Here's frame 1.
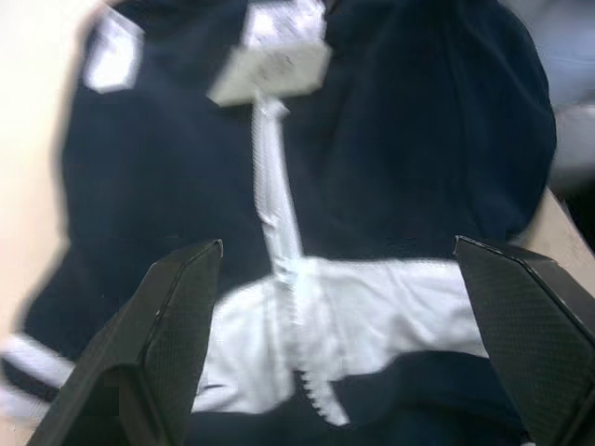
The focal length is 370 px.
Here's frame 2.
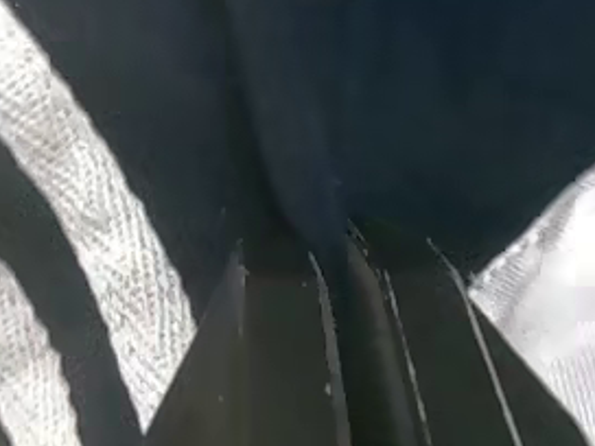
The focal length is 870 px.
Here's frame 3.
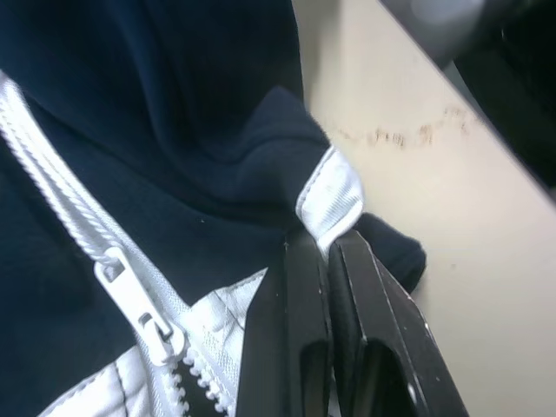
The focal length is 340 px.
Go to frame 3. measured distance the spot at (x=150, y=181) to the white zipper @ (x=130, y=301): 3 centimeters.
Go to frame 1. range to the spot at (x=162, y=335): 6 centimeters.
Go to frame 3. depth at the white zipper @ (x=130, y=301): 9 centimeters.
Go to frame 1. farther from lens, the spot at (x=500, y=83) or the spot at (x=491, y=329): The spot at (x=500, y=83).
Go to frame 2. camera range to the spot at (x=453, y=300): 8 centimeters.
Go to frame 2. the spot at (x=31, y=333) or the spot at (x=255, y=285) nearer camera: The spot at (x=255, y=285).
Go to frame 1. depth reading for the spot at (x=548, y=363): 7 centimeters.
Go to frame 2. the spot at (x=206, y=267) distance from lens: 9 centimeters.
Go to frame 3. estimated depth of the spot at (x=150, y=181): 10 centimeters.
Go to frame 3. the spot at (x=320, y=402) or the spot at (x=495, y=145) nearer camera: The spot at (x=320, y=402).
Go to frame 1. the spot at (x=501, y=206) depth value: 20 centimeters.
